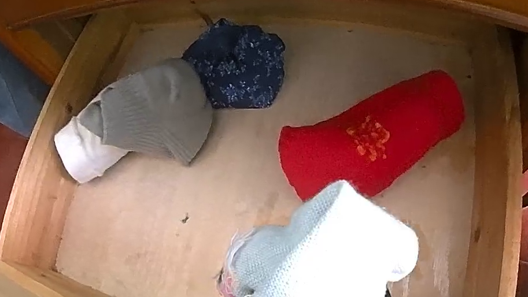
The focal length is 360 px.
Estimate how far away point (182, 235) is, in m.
0.257
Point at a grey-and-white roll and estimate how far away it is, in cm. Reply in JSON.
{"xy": [139, 123], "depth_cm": 22.0}
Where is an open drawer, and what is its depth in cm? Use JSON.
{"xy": [29, 167], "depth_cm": 22.4}
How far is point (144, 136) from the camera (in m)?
0.228
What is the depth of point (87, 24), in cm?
25.6
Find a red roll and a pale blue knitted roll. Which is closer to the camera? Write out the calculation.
Red roll: at (370, 141), depth: about 20.8 cm
Pale blue knitted roll: at (324, 271), depth: about 8.0 cm
Depths: 8.0 < 20.8
Closer to the camera: pale blue knitted roll
